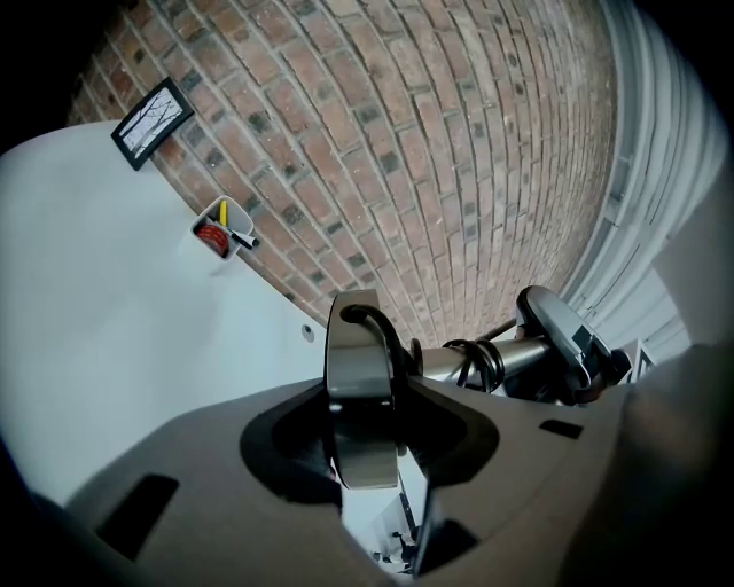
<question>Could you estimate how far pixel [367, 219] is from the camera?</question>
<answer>38.6 cm</answer>
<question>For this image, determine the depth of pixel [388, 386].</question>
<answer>9.2 cm</answer>
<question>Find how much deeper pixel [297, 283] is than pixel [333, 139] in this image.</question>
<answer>21.4 cm</answer>
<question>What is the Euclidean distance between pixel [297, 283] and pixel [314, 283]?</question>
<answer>4.9 cm</answer>
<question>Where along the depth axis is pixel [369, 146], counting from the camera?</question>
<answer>27.5 cm</answer>
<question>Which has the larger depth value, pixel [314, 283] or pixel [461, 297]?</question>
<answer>pixel [461, 297]</answer>
